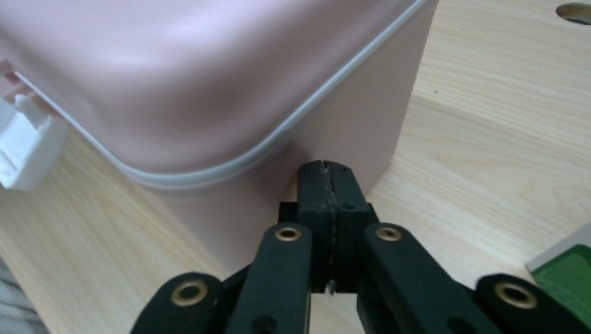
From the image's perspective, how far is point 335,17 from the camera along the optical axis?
8.3cm

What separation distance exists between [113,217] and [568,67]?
40.4cm

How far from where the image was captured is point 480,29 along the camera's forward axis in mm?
325

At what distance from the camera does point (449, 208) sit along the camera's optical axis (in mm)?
198

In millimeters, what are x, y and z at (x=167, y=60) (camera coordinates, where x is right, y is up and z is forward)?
(-27, 22, 63)

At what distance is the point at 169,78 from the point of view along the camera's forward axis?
63 millimetres

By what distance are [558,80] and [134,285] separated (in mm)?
372

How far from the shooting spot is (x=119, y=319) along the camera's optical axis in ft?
0.578

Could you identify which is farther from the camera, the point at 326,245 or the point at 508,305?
the point at 326,245

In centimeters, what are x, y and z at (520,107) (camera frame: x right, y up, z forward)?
(18.6, 4.9, 24.8)

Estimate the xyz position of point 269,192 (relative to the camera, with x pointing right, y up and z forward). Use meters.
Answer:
(-0.008, -0.008, 0.092)

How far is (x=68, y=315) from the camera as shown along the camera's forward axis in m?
0.180

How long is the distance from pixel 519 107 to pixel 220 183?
27.2 centimetres

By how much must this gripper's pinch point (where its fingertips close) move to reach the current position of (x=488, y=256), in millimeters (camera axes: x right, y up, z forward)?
(105, -47, 65)

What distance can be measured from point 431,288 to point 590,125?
27.2 cm

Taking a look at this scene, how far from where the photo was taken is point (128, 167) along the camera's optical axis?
0.246ft

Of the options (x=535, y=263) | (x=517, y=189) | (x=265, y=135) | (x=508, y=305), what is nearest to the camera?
(x=508, y=305)

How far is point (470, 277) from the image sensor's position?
171 millimetres

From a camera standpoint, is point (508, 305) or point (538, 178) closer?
point (508, 305)

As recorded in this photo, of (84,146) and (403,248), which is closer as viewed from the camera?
(403,248)

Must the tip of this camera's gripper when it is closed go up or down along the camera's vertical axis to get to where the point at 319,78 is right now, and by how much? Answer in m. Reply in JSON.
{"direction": "up", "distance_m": 0.031}

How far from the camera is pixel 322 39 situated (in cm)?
8.1

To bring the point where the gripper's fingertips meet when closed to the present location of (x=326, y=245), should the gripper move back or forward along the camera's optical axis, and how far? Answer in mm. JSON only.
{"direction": "back", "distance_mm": 34}

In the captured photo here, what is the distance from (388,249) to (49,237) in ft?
0.817

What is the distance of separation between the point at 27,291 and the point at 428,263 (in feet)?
0.809

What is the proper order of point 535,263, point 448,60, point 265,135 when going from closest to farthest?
point 265,135, point 535,263, point 448,60

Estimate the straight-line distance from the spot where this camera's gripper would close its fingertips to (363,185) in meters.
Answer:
0.091
